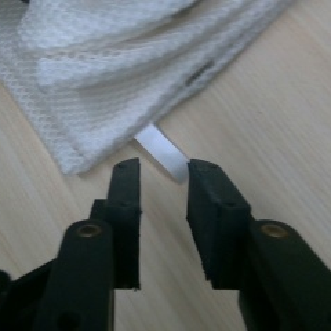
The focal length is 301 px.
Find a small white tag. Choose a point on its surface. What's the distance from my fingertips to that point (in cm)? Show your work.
Where the fingertips would meet: pixel (162, 183), depth: about 11.2 cm
Small white tag: pixel (162, 153), depth: about 14.0 cm
Ahead = object depth - fingertip depth = 14.0 - 11.2 = 2.8 cm
Right of the fingertips: about 0.2 cm
Down from the fingertips: about -1.2 cm
Distance = sqrt(ahead^2 + right^2 + down^2) = sqrt(2.8^2 + 0.2^2 + (-1.2)^2) = 3.1 cm
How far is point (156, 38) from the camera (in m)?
0.136
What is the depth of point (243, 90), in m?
0.139
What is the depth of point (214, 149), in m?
0.138
